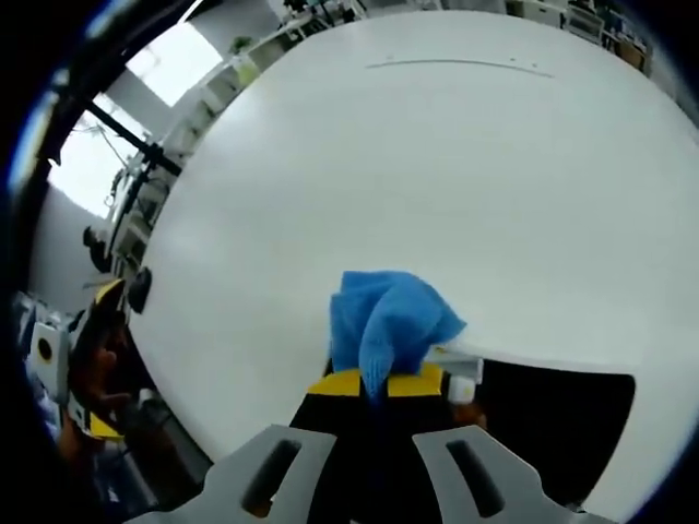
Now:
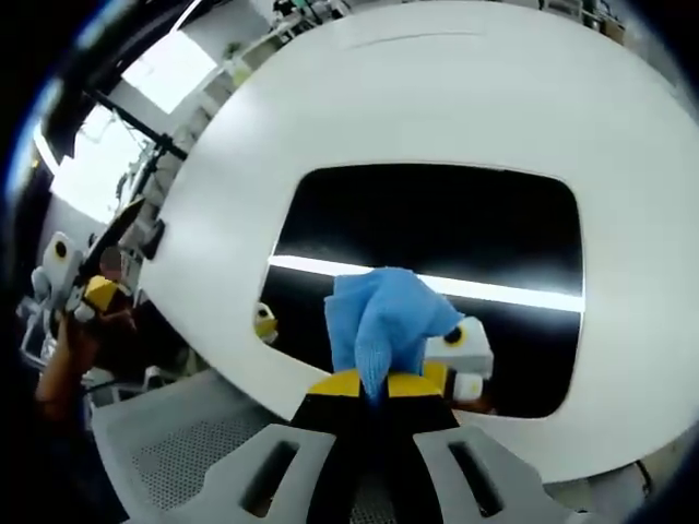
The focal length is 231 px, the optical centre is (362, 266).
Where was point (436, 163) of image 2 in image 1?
[522, 361]
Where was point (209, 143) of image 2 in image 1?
[198, 174]
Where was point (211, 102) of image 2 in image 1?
[214, 98]
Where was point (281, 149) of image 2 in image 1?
[291, 246]
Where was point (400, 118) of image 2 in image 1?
[482, 252]
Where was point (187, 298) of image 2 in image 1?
[191, 403]
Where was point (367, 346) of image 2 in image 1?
moved
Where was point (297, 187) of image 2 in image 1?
[327, 348]
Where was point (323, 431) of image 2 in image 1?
on the gripper
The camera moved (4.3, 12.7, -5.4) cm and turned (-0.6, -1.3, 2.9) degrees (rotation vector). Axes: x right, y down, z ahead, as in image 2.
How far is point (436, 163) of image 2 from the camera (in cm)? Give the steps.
Same point in image 1: (522, 361)
Lens distortion: too large to triangulate
Depth by eye ≈ 15.5 cm
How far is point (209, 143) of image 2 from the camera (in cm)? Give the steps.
Same point in image 1: (198, 174)
Lens distortion: too large to triangulate
Depth by eye ≈ 40.5 cm
